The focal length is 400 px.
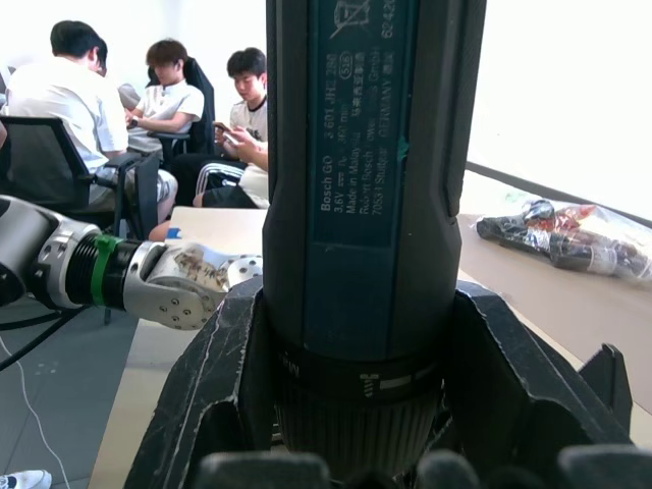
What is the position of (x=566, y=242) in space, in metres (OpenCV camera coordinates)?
(0.359, 0.002, 0.599)

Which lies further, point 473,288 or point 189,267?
point 189,267

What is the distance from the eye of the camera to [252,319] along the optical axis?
0.07m

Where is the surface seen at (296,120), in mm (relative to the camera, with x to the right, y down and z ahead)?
(-5, -19, 62)

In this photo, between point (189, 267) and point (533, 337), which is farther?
point (189, 267)

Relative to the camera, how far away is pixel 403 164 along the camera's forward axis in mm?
61

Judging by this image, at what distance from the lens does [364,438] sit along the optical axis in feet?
0.25

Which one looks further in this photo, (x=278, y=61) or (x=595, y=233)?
(x=595, y=233)

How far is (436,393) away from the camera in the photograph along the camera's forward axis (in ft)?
0.27

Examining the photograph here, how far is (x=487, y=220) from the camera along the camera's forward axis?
68.4 centimetres

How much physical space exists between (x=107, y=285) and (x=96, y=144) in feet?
4.98

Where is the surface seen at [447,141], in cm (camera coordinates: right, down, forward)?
(1.9, -1.6, 6.2)

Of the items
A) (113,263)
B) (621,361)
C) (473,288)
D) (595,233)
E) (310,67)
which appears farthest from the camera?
(595,233)

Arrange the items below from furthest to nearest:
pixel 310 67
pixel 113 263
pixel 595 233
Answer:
pixel 595 233
pixel 113 263
pixel 310 67

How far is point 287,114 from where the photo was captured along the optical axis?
2.47 inches

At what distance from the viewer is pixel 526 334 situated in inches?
2.59

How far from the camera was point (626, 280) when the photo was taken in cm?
55.0

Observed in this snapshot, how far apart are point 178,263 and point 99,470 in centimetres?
13.4

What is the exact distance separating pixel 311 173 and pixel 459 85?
0.03 m

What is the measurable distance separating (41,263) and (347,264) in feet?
0.95

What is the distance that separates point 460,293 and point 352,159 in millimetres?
36

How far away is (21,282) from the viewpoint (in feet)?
0.88

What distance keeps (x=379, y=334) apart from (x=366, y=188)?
2.5 centimetres
